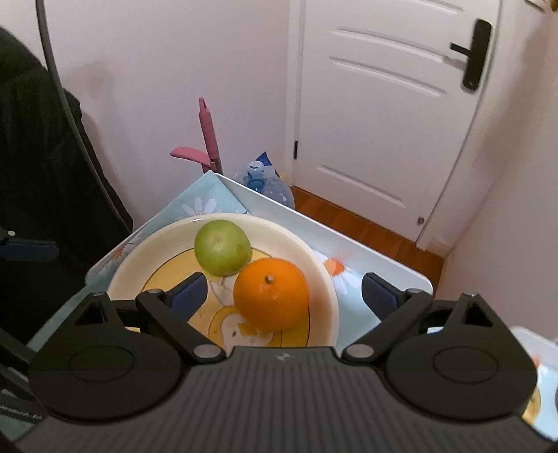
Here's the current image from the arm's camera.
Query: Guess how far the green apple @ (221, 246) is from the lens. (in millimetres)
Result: around 221 millimetres
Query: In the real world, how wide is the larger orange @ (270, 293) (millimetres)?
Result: around 61 millimetres
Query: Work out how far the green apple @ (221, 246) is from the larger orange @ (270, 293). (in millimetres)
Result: around 64 millimetres
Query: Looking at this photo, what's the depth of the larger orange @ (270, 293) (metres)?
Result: around 0.19 metres
